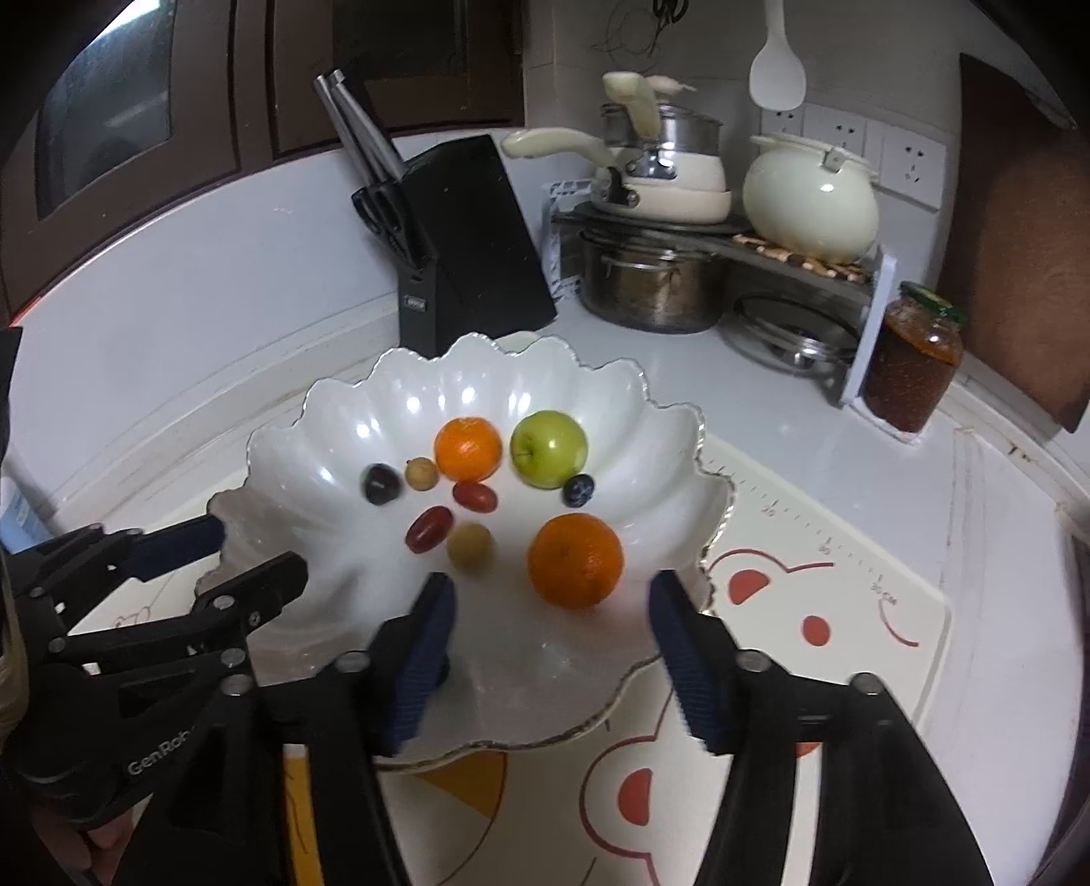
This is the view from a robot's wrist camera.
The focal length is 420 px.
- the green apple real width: 48 millimeters
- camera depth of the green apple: 249 millimeters
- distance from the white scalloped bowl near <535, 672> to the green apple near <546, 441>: 131 millimeters
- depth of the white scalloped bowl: 180 millimeters
